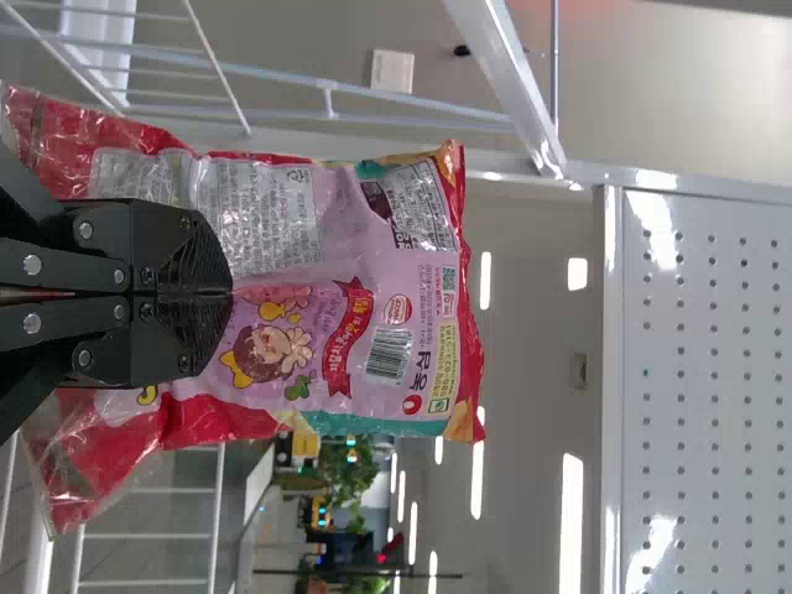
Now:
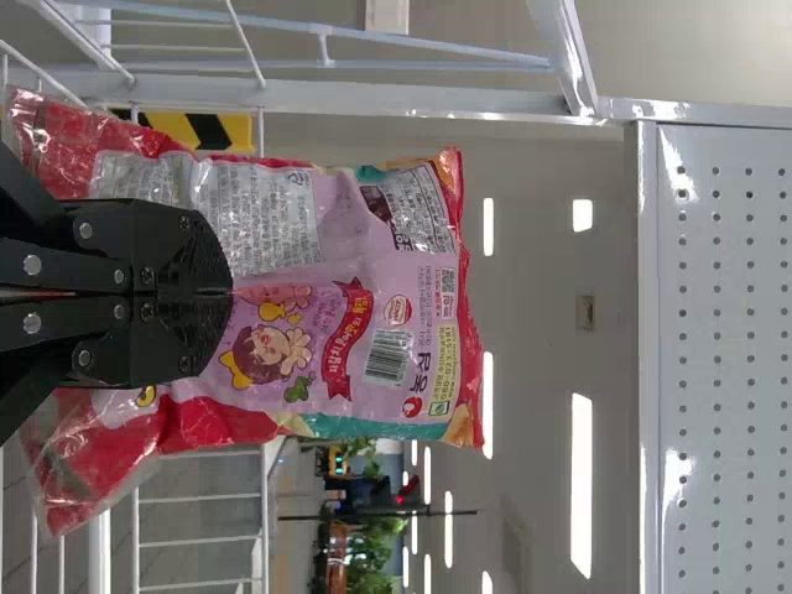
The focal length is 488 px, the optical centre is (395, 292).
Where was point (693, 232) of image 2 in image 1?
[658, 293]
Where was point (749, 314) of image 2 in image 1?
[712, 378]
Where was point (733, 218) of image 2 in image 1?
[696, 282]
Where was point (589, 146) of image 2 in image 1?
[581, 208]
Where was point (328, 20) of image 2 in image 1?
[336, 76]
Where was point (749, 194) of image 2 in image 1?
[711, 260]
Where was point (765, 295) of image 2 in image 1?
[727, 359]
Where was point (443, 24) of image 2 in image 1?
[445, 86]
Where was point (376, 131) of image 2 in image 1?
hidden
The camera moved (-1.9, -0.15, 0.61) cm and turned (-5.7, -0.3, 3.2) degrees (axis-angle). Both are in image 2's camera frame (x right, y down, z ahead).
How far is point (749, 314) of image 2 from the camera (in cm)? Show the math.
Match in image 1: (712, 378)
Lens distortion: small
Corrected for the turn = (712, 378) rotated by (5.7, 0.3, -3.2) degrees = (715, 311)
Parallax in x = 715 - 749 = -34 px
Pixels from centre = 715 - 395 = 320 px
Depth = (focal length * move right - pixels from centre * move ahead) / parallax = (488 * (-1.9) - 320 * 0.61) / (-34) = (-927.2 - 195.2) / (-34) = -1122.4 / (-34) = 33.0 cm
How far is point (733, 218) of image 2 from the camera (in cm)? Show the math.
Match in image 1: (696, 282)
Lens distortion: small
Corrected for the turn = (696, 282) rotated by (5.7, 0.3, -3.2) degrees = (700, 216)
Parallax in x = 700 - 733 = -33 px
Pixels from centre = 700 - 395 = 305 px
Depth = (focal length * move right - pixels from centre * move ahead) / parallax = (488 * (-1.9) - 305 * 0.61) / (-33) = (-927.2 - 186.05) / (-33) = -1113.25 / (-33) = 33.7 cm
